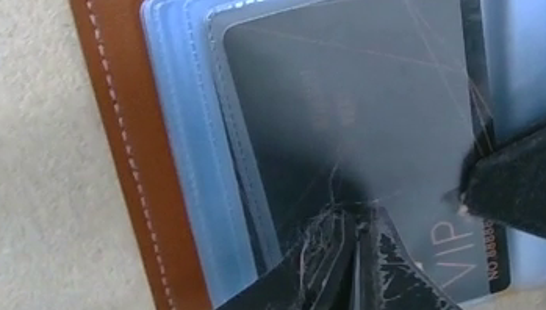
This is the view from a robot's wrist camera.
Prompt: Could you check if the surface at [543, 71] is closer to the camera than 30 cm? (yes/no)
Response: yes

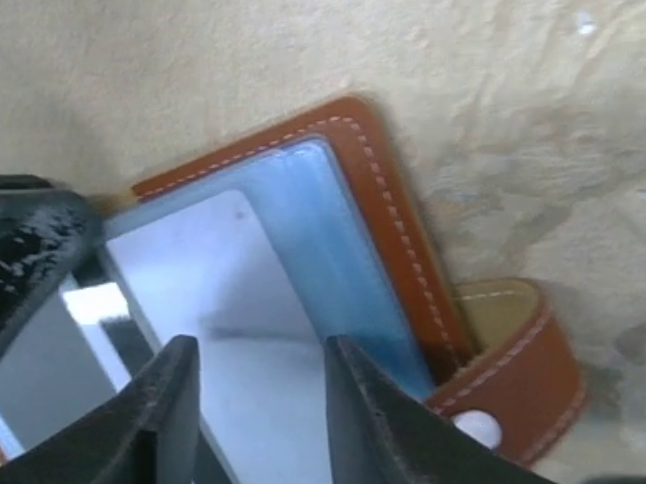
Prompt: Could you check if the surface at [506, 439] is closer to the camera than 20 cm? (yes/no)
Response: yes

